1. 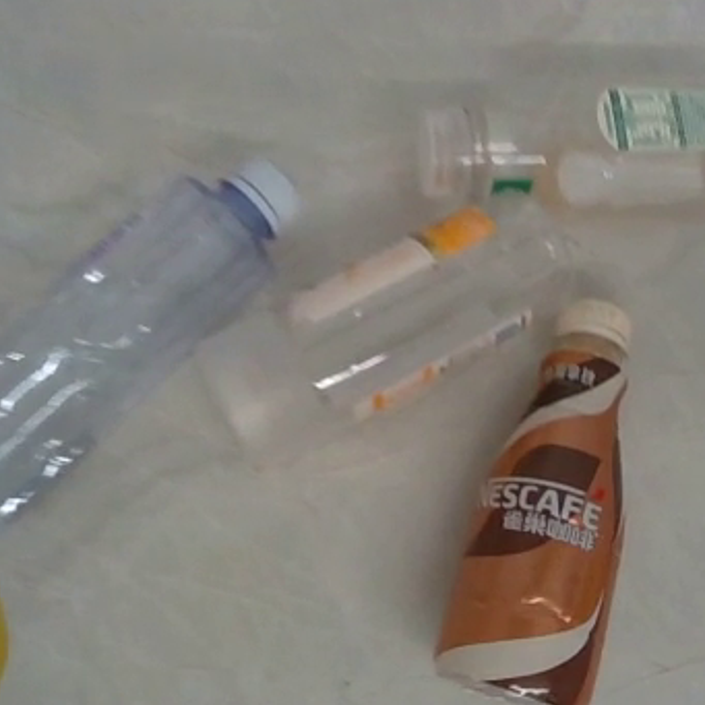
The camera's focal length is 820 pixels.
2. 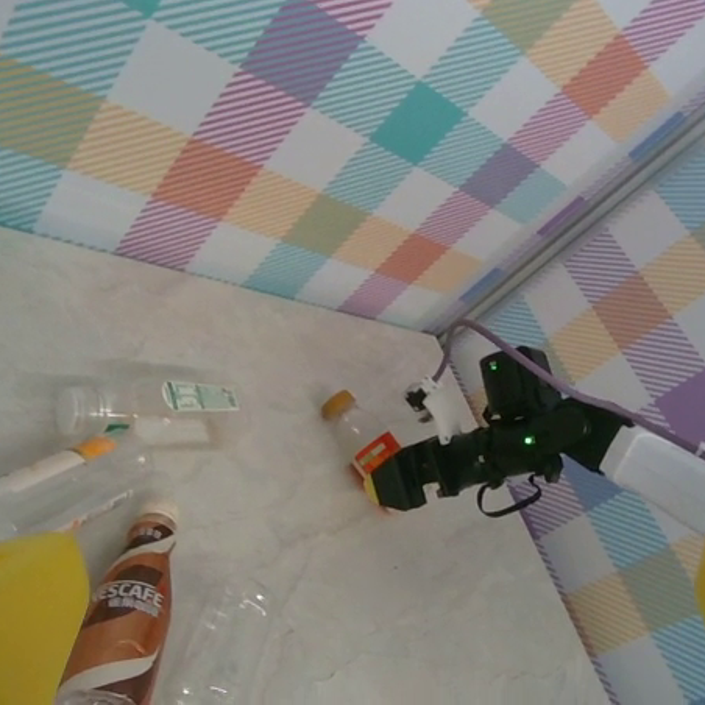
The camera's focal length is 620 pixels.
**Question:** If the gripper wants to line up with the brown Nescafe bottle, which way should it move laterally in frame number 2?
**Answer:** Left

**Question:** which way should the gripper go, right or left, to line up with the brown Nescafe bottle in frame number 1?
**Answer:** Right

